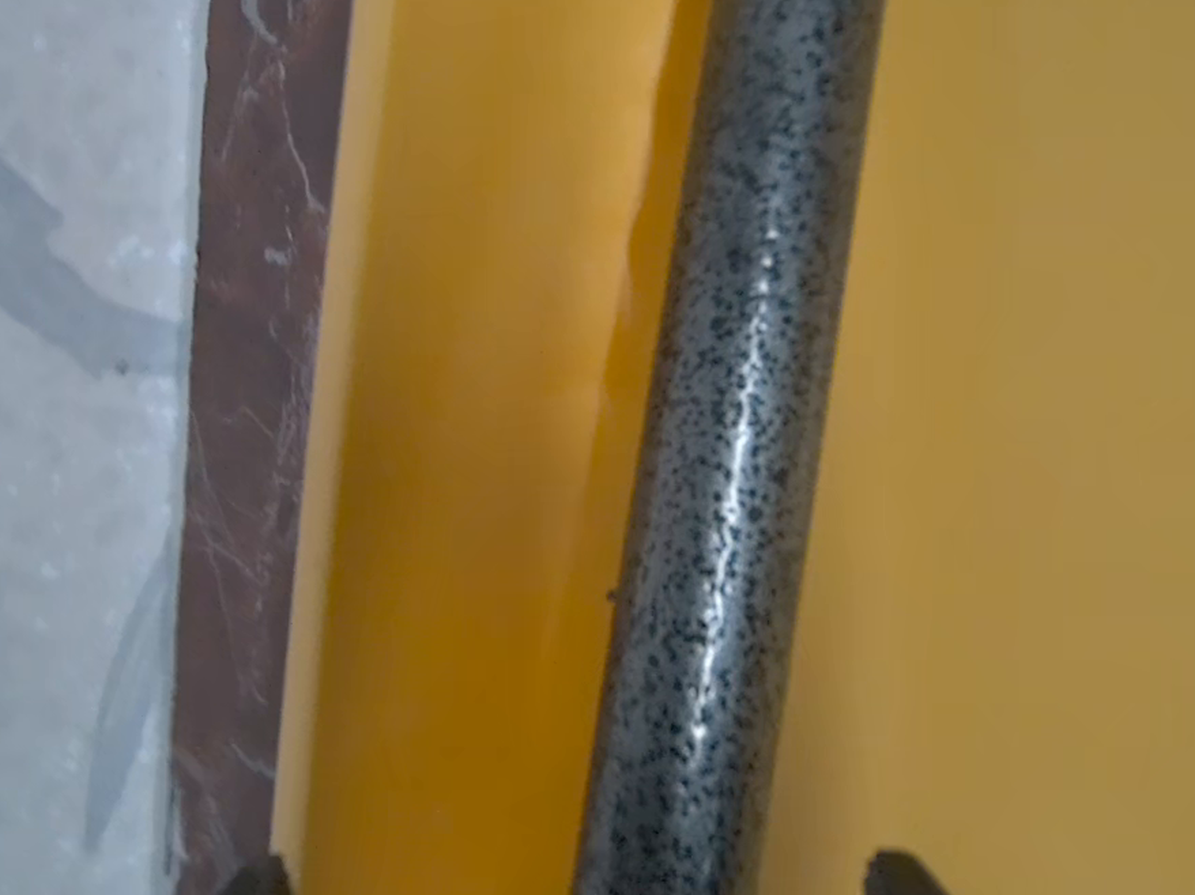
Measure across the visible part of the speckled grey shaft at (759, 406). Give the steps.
True size ~ 2.0 cm
Edges: (652, 390), (823, 416)
Size in the image = sqrt((823 - 652)**2 + (416 - 390)**2) = 173 px
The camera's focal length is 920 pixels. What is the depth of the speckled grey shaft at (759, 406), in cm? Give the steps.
Depth = focal length * true size / size in the image = 920 * 2.0 / 173 = 10.6 cm
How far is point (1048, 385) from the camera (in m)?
0.128
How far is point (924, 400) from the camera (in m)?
0.138
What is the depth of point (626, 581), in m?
0.109
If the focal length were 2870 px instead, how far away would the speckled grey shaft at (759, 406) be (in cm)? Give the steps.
Depth = focal length * true size / size in the image = 2870 * 2.0 / 173 = 33.2 cm
